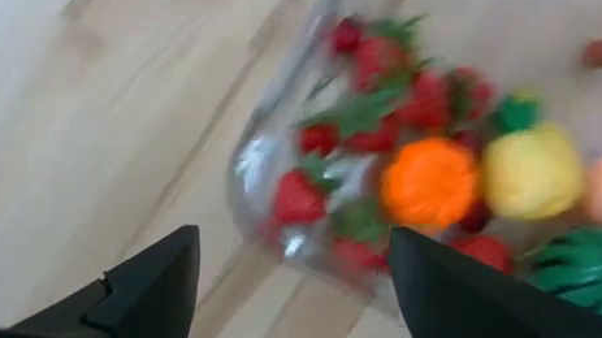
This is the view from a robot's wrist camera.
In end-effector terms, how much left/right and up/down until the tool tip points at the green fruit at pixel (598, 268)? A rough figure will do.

Just 164 mm to the right and 64 mm down.

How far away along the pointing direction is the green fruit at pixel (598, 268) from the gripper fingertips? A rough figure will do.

87 mm ahead.

